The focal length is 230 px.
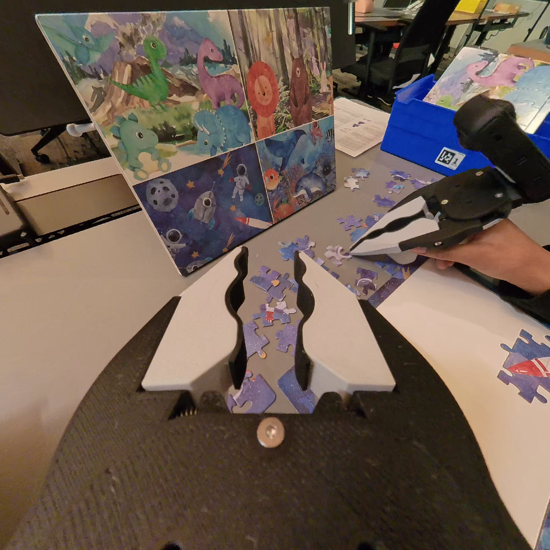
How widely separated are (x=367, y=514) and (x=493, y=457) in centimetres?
25.4

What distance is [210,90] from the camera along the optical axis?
229 millimetres

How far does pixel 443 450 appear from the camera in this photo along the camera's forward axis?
0.051 metres

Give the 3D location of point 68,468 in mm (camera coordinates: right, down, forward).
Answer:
(-43, 40, 48)

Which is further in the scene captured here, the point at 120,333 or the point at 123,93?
the point at 120,333

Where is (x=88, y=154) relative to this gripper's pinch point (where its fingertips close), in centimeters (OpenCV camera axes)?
(-133.0, -84.6, 149.1)

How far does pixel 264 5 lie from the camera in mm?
257

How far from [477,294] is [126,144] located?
42.1 centimetres

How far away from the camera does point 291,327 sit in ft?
0.827

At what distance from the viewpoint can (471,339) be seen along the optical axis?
0.256 m

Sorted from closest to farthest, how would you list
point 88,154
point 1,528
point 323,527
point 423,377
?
point 323,527 → point 423,377 → point 1,528 → point 88,154

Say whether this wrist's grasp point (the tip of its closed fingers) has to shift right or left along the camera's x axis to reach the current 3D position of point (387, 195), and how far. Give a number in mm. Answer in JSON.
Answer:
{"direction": "right", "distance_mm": 200}

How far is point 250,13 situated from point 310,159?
0.166 meters

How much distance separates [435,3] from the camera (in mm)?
1423

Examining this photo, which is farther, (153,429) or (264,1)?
(264,1)

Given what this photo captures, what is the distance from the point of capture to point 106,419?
0.182ft

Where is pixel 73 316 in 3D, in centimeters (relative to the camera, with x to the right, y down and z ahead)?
(-21.3, 4.4, 24.3)

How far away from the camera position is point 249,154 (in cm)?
28.0

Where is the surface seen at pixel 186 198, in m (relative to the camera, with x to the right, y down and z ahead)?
(-0.095, -0.083, 0.249)

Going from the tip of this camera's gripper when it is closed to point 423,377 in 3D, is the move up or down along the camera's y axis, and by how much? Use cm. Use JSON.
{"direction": "down", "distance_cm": 4.4}

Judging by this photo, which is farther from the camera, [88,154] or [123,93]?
[88,154]

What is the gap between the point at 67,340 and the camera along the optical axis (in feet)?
0.751

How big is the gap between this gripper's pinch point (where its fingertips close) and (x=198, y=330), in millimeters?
85

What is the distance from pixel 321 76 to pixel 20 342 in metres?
0.460

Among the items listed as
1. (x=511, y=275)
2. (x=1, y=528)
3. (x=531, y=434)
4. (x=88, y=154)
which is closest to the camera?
(x=1, y=528)

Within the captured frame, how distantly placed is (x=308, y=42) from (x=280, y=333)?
345mm
